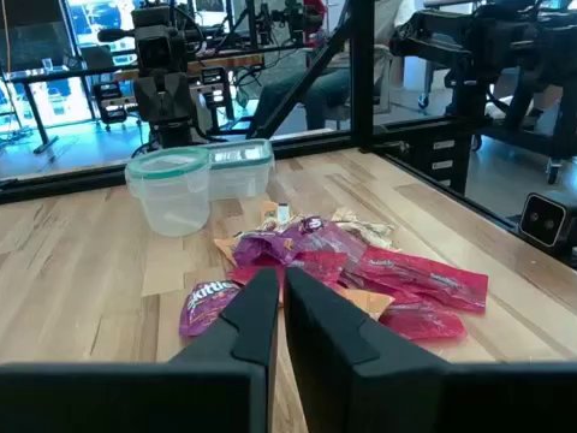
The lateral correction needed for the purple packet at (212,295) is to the left.
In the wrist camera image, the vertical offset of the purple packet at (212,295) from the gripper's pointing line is 11.6 centimetres down.
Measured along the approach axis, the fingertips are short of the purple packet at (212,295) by 18.9 centimetres.
